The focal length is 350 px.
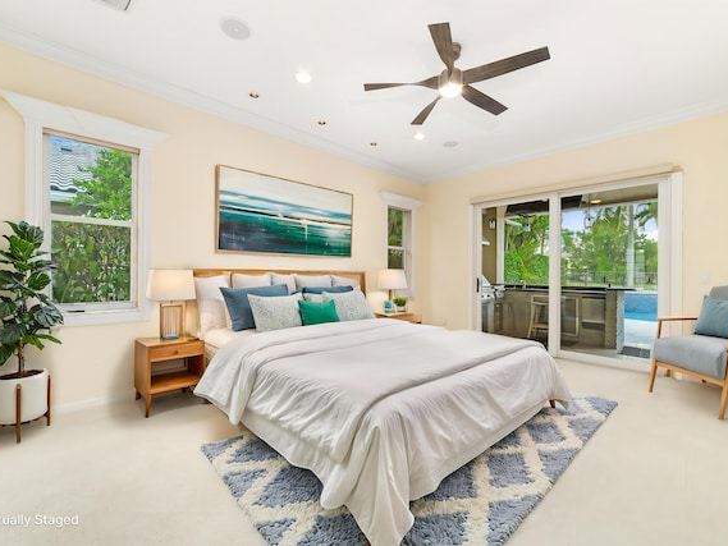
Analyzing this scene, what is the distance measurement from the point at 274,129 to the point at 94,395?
10.1ft

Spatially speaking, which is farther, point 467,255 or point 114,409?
point 467,255

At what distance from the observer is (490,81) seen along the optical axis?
3.01 metres

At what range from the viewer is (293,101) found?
345 centimetres

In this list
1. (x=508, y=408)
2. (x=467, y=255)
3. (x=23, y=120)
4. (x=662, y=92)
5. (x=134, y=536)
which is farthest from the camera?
(x=467, y=255)

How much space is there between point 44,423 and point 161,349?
0.89 meters

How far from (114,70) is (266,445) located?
3236 mm

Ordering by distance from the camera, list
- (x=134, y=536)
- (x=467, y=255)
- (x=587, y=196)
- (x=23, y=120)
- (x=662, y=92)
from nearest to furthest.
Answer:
(x=134, y=536) → (x=23, y=120) → (x=662, y=92) → (x=587, y=196) → (x=467, y=255)

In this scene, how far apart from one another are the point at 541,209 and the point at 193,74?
171 inches

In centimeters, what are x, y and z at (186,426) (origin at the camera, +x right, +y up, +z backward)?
(-131, -114, -261)

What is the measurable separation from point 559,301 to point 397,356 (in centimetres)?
330

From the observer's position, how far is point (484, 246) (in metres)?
5.38

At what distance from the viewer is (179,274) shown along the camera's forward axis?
3044 mm

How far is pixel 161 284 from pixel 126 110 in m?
1.56

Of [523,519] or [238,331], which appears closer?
[523,519]

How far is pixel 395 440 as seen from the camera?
4.86 feet

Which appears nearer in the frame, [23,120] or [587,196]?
[23,120]

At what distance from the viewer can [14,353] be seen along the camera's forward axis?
2.57 m

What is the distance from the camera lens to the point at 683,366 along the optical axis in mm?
2953

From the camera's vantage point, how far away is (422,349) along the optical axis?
2.43 meters

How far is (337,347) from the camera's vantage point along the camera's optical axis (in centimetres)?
248

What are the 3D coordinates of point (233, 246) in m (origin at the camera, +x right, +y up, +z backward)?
(-1.38, 0.29, -3.73)

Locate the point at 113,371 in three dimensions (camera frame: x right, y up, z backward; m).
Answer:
(-2.13, -0.84, -3.01)
